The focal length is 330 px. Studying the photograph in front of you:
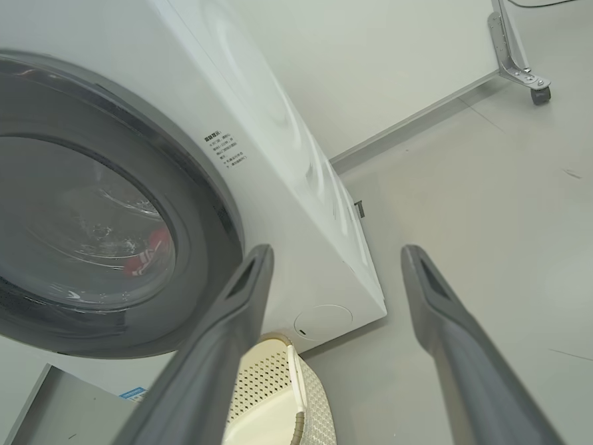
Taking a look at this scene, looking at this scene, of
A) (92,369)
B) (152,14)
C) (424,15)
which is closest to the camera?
(152,14)

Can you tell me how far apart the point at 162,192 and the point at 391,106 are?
0.740 m

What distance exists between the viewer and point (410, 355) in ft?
1.675

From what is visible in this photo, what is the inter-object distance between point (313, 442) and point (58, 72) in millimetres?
484

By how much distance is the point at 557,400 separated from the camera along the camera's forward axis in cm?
36.6

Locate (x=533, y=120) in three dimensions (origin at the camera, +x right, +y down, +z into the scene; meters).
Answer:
(0.565, -0.243, 0.729)

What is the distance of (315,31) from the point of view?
30.89 inches

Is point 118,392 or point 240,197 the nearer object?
point 240,197

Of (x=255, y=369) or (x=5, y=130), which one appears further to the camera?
(x=255, y=369)

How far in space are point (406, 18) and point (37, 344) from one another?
97.9 cm

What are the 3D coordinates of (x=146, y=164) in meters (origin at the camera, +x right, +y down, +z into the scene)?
(-0.152, -0.059, 0.346)

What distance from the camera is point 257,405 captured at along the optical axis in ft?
1.944

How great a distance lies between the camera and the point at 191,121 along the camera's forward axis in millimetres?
349

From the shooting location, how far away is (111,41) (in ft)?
0.994

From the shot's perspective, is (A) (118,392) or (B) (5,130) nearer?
(B) (5,130)

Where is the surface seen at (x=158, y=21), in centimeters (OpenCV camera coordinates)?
(-12.2, -17.8, 29.5)

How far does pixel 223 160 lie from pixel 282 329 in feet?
1.035

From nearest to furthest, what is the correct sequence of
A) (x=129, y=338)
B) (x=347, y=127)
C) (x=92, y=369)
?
(x=129, y=338) < (x=92, y=369) < (x=347, y=127)

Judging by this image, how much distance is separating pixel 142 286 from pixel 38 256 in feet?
0.518

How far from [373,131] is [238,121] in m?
0.684

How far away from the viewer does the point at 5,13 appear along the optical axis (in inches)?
10.93

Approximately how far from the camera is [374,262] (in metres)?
0.702

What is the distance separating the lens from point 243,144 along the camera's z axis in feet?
1.201
